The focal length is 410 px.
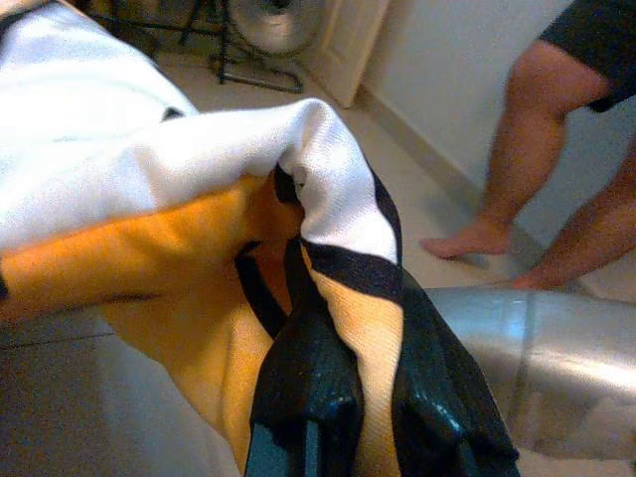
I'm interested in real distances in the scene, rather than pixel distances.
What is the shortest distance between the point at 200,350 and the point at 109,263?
0.158 feet

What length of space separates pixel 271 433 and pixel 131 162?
54mm

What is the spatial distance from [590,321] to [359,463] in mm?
226

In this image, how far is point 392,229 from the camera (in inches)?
2.72

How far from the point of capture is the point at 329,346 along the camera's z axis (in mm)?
63

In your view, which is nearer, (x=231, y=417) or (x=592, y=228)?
(x=231, y=417)

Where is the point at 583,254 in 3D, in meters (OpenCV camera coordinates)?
(0.593, 0.035, 0.914)

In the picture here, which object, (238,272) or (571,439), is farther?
(571,439)

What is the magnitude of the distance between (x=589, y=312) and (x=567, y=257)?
2.651ft

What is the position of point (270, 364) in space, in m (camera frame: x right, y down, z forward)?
(-0.008, 0.020, 0.066)

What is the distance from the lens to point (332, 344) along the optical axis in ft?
0.207

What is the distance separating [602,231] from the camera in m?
0.886

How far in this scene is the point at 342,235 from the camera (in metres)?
0.067

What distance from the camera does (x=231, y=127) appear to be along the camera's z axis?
0.069 meters

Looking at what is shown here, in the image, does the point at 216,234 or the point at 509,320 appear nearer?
the point at 216,234

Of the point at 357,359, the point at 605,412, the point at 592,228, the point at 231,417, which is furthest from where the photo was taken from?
the point at 592,228

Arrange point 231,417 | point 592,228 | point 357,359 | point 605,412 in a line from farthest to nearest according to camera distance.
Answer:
point 592,228 > point 605,412 > point 231,417 > point 357,359

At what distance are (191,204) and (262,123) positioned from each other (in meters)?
0.020

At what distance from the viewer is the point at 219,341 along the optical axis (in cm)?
11.2

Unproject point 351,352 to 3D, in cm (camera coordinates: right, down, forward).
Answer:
(0.5, 1.7, 6.2)

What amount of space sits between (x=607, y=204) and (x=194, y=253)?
1.031 meters

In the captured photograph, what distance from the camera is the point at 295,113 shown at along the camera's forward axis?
0.068m

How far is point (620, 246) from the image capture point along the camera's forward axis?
0.882 m
